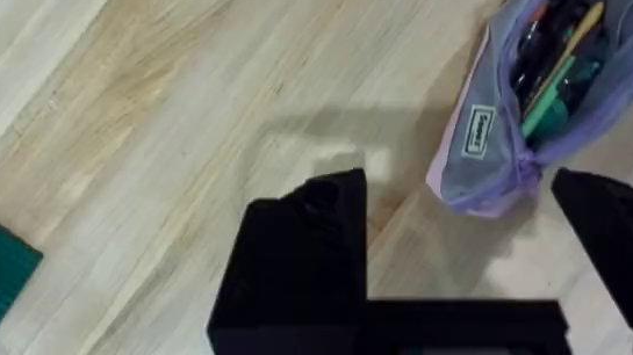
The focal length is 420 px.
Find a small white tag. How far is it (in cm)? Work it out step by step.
Location: (481, 111)
Opposite edges: (473, 157), (484, 105)
Apparent span = √((484 − 473)² + (157 − 105)²) = 53 px
True span ≈ 3.9 cm
Distance = focal length × true span / apparent span = 420 × 3.9 / 53 = 30.9 cm
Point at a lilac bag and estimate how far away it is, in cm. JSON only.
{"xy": [487, 167], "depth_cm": 29.1}
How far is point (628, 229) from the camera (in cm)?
16.5
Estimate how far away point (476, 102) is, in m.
0.315
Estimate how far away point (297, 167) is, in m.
0.369
